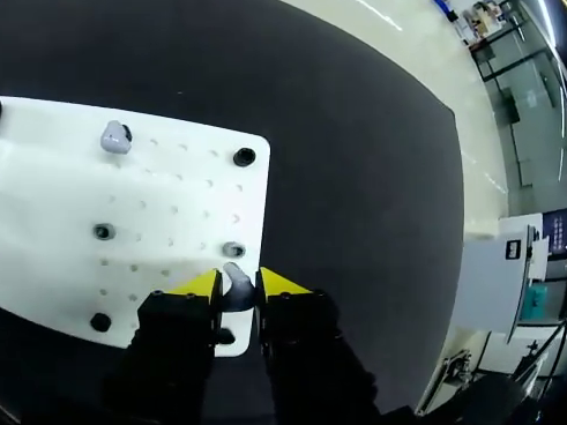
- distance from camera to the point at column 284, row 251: 0.174 metres
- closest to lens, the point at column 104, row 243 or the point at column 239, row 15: The point at column 104, row 243
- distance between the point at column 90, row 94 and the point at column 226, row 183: 0.118 metres
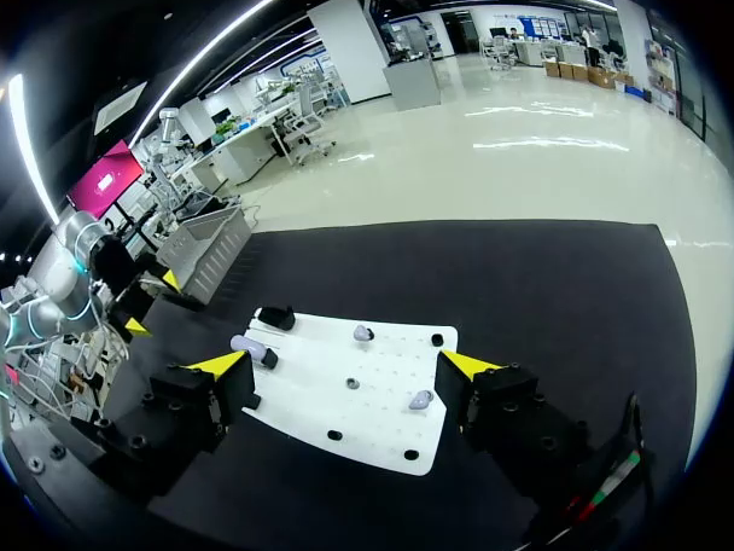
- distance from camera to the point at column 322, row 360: 0.289 metres
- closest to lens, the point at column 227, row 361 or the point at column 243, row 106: The point at column 227, row 361
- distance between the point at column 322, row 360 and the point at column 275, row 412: 0.089 metres
